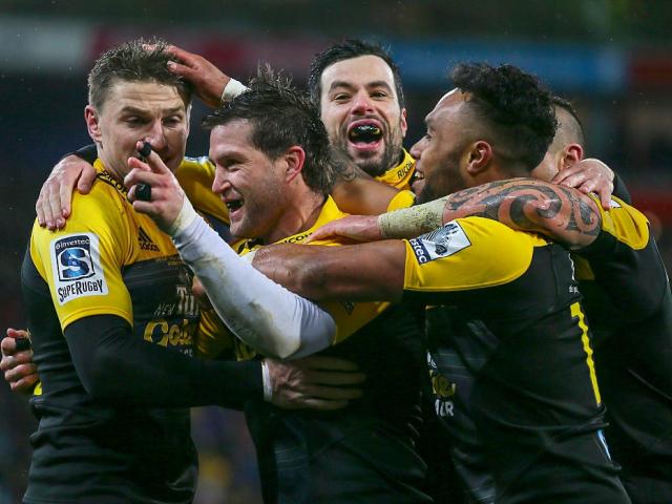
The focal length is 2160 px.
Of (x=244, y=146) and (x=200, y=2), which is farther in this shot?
(x=200, y=2)

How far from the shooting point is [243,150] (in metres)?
7.63

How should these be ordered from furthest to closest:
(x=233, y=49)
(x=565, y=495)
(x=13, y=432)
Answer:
(x=233, y=49), (x=13, y=432), (x=565, y=495)

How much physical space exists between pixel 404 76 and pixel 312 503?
1005 inches

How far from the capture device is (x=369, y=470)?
7.24 metres

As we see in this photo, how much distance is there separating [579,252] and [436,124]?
2.63ft

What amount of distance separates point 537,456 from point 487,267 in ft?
2.25

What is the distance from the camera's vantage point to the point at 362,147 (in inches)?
440

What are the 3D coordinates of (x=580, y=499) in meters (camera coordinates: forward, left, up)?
(7.02, -0.80, -0.81)

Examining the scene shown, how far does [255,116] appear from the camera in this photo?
767cm

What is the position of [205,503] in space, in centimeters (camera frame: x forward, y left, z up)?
(2439, 148, -285)

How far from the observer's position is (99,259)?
7629mm

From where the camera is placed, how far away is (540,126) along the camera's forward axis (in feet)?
25.9

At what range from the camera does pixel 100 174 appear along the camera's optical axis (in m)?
8.35

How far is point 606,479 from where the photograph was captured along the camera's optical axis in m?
7.12

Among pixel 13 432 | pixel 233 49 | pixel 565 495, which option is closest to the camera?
pixel 565 495

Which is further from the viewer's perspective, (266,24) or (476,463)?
(266,24)

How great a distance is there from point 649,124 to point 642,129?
1.02 feet

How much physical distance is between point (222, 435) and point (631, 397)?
17.4 metres

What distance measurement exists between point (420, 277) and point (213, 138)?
121 cm

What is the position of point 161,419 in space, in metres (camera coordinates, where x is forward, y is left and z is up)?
(8.15, 0.66, -0.63)

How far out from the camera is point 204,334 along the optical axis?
851cm
